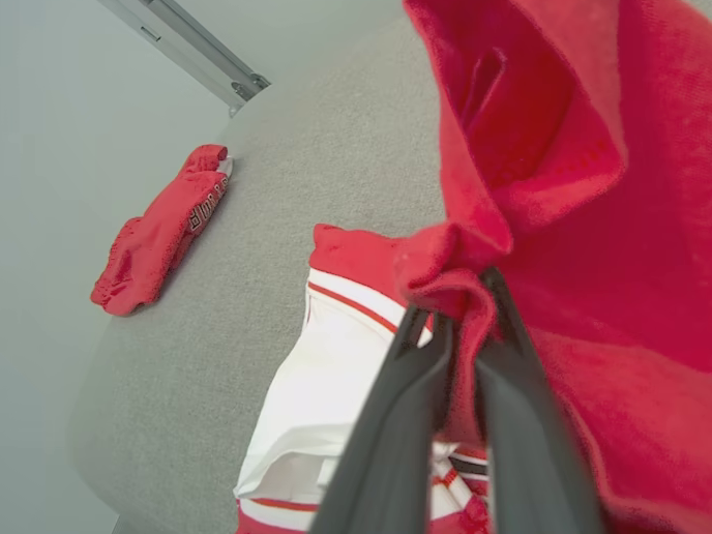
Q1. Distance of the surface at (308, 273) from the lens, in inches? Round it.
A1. 14 inches.

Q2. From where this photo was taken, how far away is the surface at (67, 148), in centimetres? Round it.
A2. 94 centimetres.

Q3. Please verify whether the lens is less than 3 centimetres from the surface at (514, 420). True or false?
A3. False.

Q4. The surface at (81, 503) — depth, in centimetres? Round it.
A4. 93 centimetres.

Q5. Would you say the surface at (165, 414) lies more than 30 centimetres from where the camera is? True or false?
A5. True.

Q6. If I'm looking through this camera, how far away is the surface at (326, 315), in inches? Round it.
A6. 12 inches.

